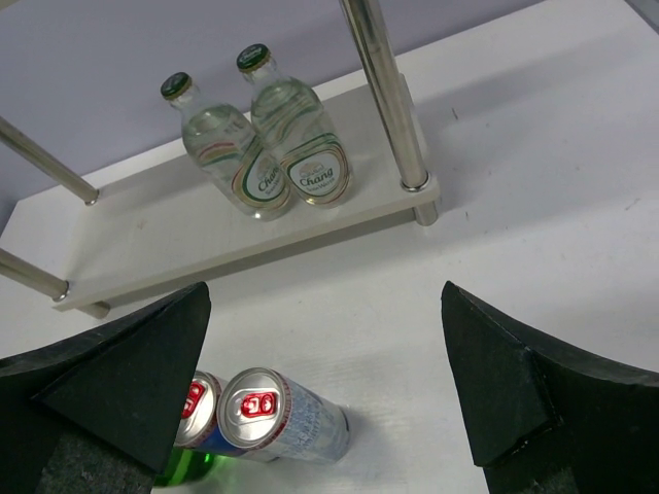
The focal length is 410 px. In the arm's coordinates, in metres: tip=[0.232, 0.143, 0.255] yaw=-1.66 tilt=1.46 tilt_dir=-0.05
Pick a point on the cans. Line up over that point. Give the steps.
Cans: at (269, 413)
Where the gripper would land: (443, 414)
Error right in the picture ≈ -0.090 m
Error up in the picture ≈ -0.016 m
Picture right, in the arm's axes = (cos(yaw), sin(yaw)) = (cos(-1.66), sin(-1.66)) = (-0.089, -0.996)
Picture up, in the arm's axes = (-sin(yaw), cos(yaw)) = (0.996, -0.089)
Move = error right × picture right + error up × picture up = -0.090 × (-0.089, -0.996) + (-0.016) × (0.996, -0.089) = (-0.008, 0.091) m
Target = tip + move = (0.232, 0.143) + (-0.008, 0.091) = (0.224, 0.234) m
Distance to move = √((-0.008)² + 0.091²) = 0.091 m
Lined up to begin with (within 0.02 m)? 0.091 ≥ 0.02, so no
